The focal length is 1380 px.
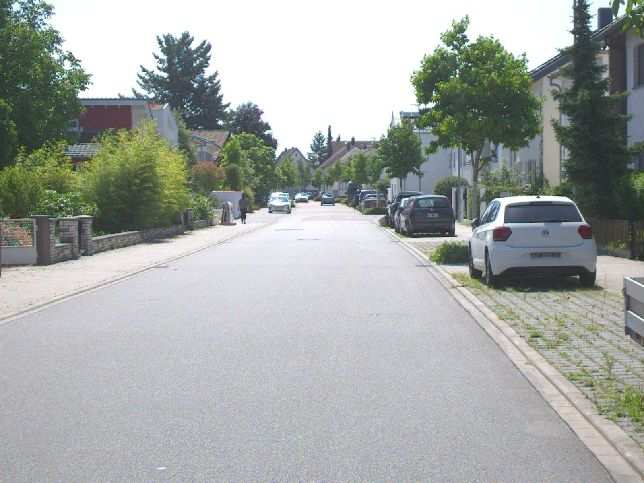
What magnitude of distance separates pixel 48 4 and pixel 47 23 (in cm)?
82

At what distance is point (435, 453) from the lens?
839 cm

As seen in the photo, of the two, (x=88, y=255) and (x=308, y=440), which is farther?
(x=88, y=255)

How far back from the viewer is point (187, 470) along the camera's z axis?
7.75 metres

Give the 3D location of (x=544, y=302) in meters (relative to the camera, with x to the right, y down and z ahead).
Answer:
(3.07, 0.83, 19.00)

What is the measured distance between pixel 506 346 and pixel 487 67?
1752 cm

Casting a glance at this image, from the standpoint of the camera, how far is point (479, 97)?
30.1 m

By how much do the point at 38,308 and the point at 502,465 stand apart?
11658 millimetres

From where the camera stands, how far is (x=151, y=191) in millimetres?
45039

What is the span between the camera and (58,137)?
48854mm

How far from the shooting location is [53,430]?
8.96m

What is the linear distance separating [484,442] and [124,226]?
120 ft

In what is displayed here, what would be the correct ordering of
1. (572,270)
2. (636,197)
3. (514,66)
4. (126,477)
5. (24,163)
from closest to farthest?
(126,477), (572,270), (514,66), (636,197), (24,163)

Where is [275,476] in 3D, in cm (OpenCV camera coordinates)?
(-26, 129, 762)

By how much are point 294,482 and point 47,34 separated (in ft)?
139

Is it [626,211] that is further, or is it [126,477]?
[626,211]

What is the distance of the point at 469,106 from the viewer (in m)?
30.2

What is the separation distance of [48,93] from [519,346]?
39874 millimetres

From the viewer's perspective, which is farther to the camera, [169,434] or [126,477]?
[169,434]

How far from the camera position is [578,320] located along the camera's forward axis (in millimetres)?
16190

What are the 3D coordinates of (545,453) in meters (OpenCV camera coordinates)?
(1.36, 1.28, 8.40)

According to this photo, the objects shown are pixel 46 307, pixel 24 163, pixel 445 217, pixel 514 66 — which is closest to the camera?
pixel 46 307

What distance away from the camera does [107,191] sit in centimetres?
4461
